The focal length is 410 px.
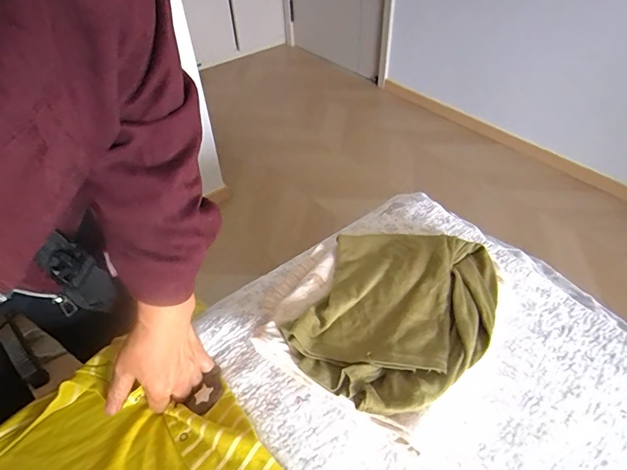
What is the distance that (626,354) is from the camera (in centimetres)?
50.3

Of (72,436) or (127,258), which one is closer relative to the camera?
(127,258)

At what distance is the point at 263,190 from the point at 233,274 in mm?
438

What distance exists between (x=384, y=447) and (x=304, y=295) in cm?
18.7

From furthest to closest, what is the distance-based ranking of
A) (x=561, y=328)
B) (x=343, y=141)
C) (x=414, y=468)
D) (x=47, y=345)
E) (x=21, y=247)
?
1. (x=343, y=141)
2. (x=47, y=345)
3. (x=561, y=328)
4. (x=414, y=468)
5. (x=21, y=247)

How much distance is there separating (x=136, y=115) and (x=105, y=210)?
92 mm

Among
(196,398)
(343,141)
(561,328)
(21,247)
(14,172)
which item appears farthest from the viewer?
(343,141)

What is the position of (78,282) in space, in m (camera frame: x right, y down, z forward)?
(-0.236, 0.048, 0.413)

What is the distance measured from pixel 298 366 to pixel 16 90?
0.347 metres

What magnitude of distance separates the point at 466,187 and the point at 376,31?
3.389 ft

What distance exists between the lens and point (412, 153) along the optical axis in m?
1.986

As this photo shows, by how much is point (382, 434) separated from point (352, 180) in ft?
4.920

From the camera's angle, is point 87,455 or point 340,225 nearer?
point 87,455

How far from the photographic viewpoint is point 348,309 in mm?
491

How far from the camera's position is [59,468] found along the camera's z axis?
0.422 meters

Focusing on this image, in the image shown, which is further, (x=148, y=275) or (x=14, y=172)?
(x=148, y=275)

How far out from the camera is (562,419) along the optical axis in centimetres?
44.4

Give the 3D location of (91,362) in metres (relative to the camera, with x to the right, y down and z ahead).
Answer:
(-0.265, 0.152, 0.492)

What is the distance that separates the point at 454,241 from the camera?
572 mm

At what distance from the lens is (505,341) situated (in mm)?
510

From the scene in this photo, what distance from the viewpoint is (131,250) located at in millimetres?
377

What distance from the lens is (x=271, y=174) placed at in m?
1.810

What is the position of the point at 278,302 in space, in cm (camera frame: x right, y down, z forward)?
(-4.4, 8.4, 51.3)
